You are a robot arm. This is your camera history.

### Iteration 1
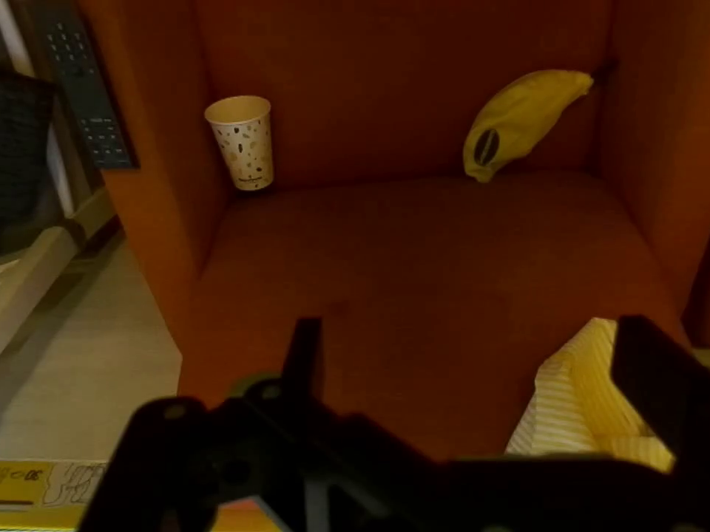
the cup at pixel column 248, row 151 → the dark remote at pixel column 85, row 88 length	8.9 inches

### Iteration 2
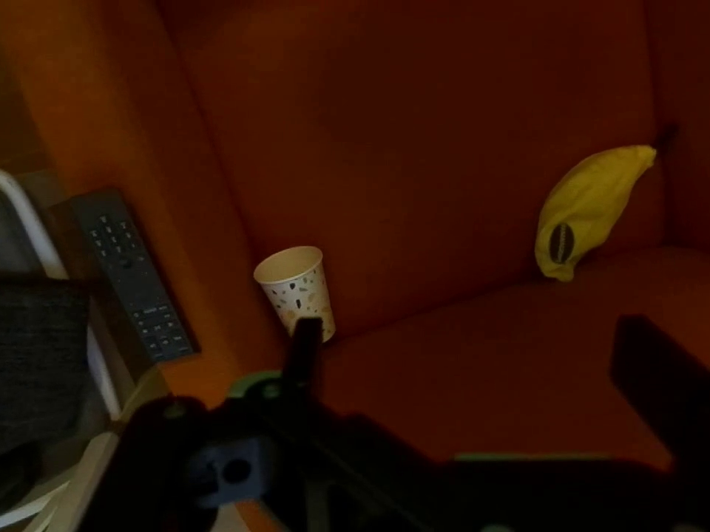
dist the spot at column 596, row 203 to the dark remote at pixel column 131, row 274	21.3 inches
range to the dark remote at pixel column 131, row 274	19.2 inches
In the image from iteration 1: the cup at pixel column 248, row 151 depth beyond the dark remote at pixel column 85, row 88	7.3 inches

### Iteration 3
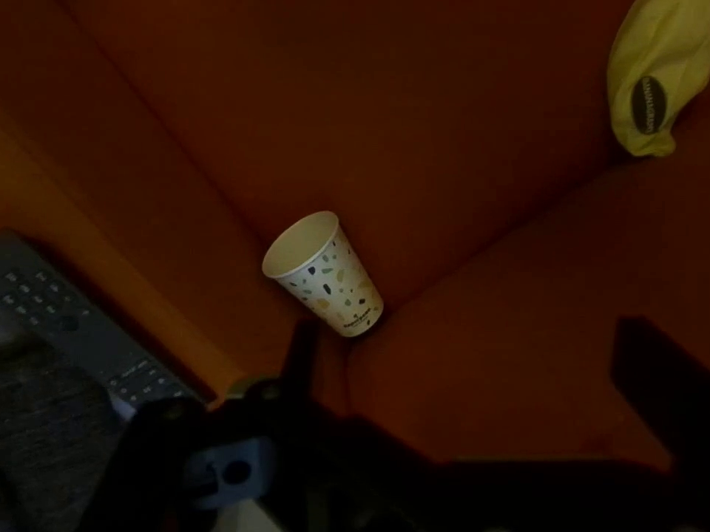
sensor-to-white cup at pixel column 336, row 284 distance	20.3 inches
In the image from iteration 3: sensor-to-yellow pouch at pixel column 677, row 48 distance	18.6 inches
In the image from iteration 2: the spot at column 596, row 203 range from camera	26.4 inches
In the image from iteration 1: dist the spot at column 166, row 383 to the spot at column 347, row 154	16.8 inches
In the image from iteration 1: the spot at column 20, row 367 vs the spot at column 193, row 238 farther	the spot at column 20, row 367
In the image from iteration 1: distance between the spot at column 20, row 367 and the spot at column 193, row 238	14.8 inches
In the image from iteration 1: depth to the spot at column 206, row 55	29.6 inches
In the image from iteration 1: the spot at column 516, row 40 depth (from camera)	28.4 inches
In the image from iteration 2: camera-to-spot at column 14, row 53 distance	18.1 inches
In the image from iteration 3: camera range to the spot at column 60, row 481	23.9 inches
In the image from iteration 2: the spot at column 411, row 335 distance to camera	28.3 inches
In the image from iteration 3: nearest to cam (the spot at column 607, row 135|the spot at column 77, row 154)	the spot at column 77, row 154
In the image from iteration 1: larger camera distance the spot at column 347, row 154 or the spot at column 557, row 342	the spot at column 347, row 154
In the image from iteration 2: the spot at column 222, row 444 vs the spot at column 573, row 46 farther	the spot at column 573, row 46
